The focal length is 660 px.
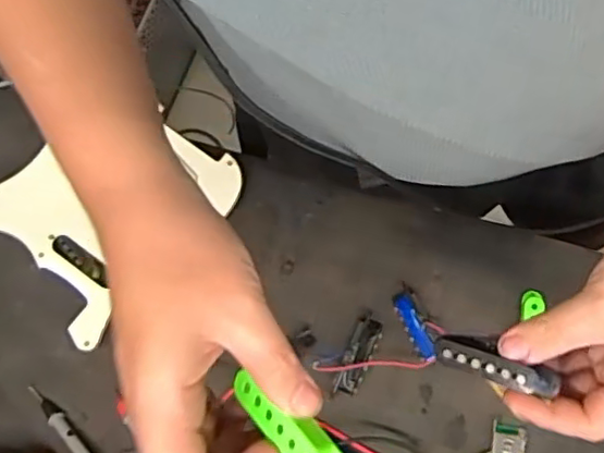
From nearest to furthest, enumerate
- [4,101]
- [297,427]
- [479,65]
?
1. [479,65]
2. [297,427]
3. [4,101]

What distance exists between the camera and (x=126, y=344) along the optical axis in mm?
311

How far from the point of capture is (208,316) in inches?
12.10

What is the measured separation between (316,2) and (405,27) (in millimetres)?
39

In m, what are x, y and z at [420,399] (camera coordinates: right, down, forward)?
(0.105, 0.151, 0.577)

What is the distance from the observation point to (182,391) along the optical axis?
30.2cm

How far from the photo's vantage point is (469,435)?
22.28 inches

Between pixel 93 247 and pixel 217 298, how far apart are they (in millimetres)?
366

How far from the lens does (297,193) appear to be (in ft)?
2.116

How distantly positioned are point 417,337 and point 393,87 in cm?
32.4

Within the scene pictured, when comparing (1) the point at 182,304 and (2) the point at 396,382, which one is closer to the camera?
(1) the point at 182,304

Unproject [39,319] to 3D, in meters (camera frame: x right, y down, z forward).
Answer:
(-0.242, 0.087, 0.656)

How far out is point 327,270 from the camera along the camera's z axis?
0.614 m

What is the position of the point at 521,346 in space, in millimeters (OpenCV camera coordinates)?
(125, 69, 368)

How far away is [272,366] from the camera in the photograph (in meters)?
0.320

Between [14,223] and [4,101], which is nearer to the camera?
[14,223]

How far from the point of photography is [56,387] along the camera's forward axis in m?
0.625

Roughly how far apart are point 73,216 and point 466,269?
365mm

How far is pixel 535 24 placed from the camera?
10.97 inches

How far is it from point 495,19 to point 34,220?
0.490m

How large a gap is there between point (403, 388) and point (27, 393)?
332mm

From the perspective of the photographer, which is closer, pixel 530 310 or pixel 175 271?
pixel 175 271

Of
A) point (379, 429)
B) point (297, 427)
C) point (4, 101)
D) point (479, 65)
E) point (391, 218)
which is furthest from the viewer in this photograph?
point (4, 101)
